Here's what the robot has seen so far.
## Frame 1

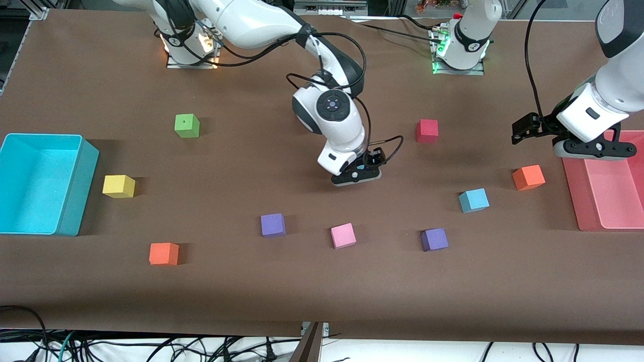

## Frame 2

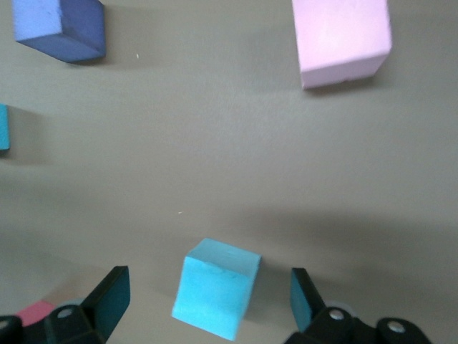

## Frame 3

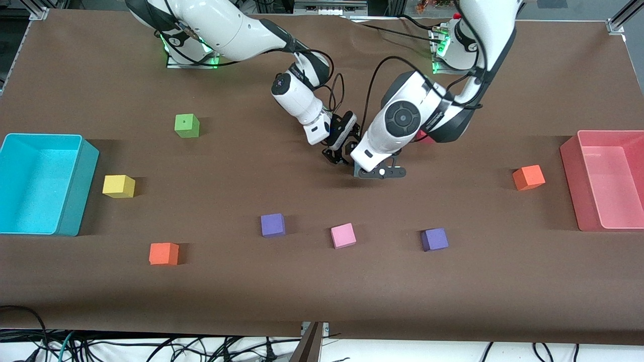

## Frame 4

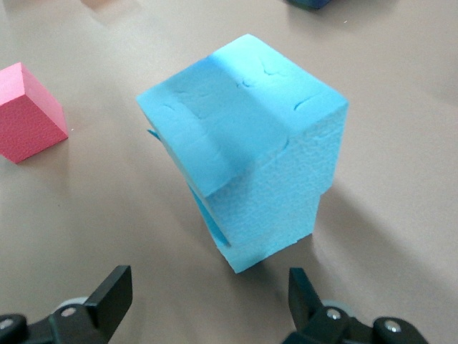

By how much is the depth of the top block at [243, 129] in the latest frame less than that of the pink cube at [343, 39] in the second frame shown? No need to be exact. 0.10 metres
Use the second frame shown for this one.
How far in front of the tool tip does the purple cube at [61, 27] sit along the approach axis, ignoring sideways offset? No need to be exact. 0.12 metres
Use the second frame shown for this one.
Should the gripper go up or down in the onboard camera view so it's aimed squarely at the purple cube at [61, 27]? Up
